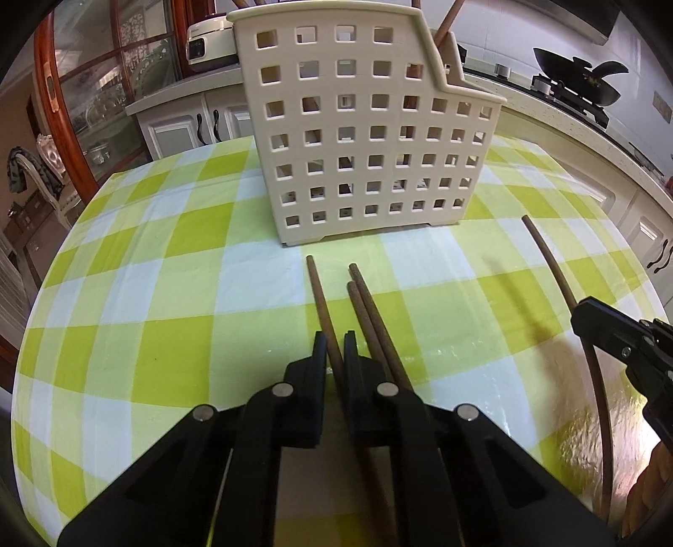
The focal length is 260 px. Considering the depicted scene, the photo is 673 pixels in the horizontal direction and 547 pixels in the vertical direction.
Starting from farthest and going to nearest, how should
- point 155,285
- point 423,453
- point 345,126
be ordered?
point 155,285 → point 345,126 → point 423,453

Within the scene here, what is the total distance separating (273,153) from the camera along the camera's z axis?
0.387 ft

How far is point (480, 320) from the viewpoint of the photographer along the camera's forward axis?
0.449 feet

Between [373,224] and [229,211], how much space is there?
0.123m

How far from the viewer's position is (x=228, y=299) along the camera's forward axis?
5.93 inches

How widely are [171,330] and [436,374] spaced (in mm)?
156

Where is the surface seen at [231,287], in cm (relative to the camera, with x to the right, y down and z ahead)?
(-6.7, 0.6, 15.6)

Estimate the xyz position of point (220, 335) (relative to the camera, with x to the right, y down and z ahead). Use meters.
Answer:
(-0.066, 0.033, 0.136)

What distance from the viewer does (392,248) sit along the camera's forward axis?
17.3 cm

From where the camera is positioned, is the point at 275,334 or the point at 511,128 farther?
the point at 511,128

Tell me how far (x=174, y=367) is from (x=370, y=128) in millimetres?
169

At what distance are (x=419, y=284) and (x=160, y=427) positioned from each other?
175 millimetres

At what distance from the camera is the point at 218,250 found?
0.581ft

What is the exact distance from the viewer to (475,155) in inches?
5.32

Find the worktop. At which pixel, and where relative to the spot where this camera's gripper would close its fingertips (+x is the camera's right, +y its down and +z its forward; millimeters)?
[177,269], offset (-117, -40, 36)

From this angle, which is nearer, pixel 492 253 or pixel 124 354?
pixel 124 354

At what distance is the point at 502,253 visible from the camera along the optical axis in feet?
0.558

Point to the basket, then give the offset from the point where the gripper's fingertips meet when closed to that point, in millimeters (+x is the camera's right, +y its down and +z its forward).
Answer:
(358, 126), offset (11, -110, -16)

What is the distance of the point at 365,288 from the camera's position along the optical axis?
0.494ft
